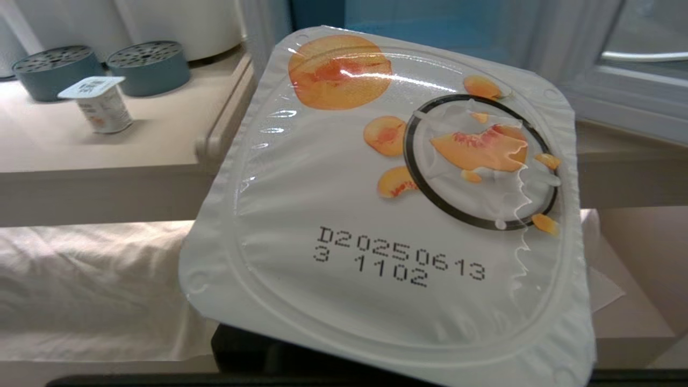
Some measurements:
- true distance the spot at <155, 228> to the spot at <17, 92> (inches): 13.0
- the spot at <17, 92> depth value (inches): 24.2
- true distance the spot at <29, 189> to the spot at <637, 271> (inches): 46.5
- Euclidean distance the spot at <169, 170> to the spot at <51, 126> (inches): 9.5
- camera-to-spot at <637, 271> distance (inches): 32.8
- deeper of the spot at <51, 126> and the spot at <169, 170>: spot at <51, 126>
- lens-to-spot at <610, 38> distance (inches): 14.9
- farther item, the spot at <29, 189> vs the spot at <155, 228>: spot at <155, 228>
